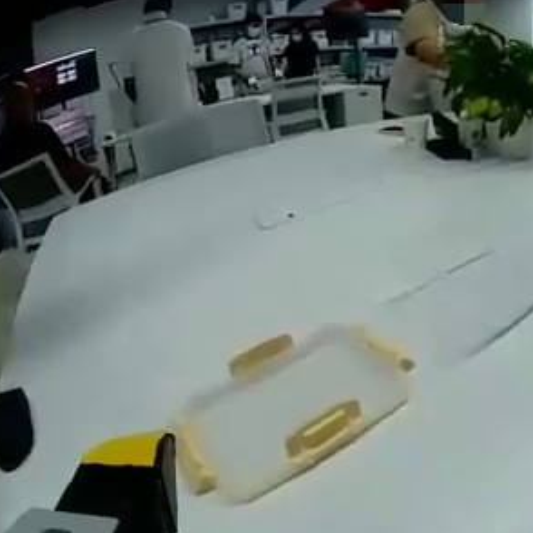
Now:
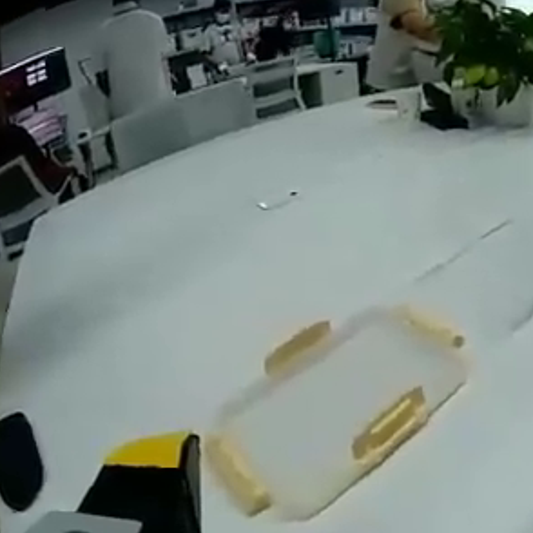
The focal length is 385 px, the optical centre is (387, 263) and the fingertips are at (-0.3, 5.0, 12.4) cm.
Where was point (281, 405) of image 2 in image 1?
[242, 406]
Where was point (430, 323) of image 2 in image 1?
[382, 345]
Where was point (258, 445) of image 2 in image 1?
[214, 436]
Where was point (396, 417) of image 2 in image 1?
[329, 425]
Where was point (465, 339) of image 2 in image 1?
[414, 363]
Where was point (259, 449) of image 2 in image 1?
[214, 440]
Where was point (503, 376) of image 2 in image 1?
[443, 399]
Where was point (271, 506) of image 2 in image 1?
[215, 489]
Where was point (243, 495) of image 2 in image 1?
[193, 477]
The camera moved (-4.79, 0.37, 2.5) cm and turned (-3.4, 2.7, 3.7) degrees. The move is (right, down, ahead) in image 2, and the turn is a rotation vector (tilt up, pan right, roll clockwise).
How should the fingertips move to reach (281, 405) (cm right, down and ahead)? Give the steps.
Same point in image 1: (242, 406)
Lens distortion: too large to triangulate
Depth by eye ~ 25.8 cm
Right of the camera ~ -7.6 cm
Down from the camera ~ 10.2 cm
From the fingertips = (right, down, depth) - fingertips = (-7.6, 10.2, 25.8) - (-0.3, 5.0, 12.4) = (-7.3, 5.2, 13.4) cm
Between the fingers? no
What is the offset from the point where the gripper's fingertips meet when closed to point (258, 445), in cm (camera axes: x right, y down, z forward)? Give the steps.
Same point in image 1: (214, 436)
Lens distortion: too large to triangulate
Depth by eye ~ 23.0 cm
Right of the camera ~ -8.7 cm
Down from the camera ~ 12.3 cm
From the fingertips = (right, down, depth) - fingertips = (-8.7, 12.3, 23.0) - (-0.3, 5.0, 12.4) = (-8.4, 7.3, 10.6) cm
Between the fingers? no
